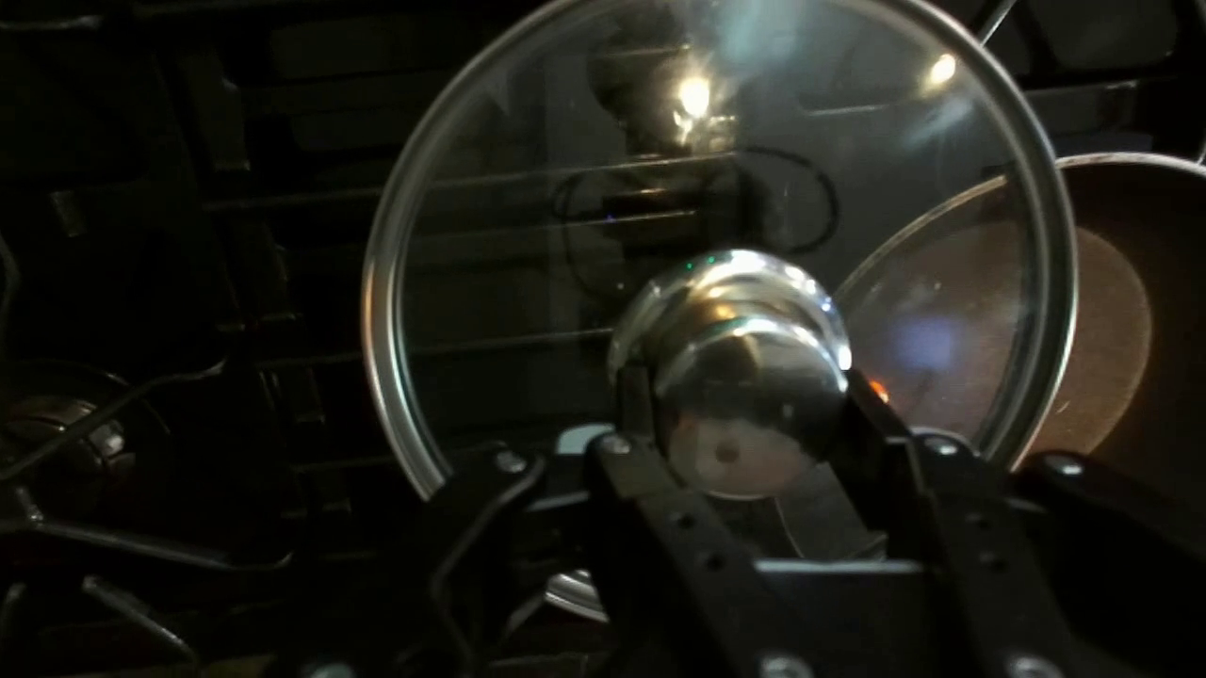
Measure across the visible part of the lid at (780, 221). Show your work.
Real span ≈ 18.2 cm
Opposite edges: (366, 262), (1063, 194)
Span in the image = sqrt((1063 - 366)^2 + (262 - 194)^2) = 700 px
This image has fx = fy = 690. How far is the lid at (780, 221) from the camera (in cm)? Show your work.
Depth = focal length * real span / span in the image = 690 * 18.2 / 700 = 17.9 cm
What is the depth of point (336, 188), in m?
0.279
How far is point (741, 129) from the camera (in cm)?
18.4
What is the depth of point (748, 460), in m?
0.153
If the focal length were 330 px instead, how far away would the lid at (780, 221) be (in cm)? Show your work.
Depth = focal length * real span / span in the image = 330 * 18.2 / 700 = 8.6 cm
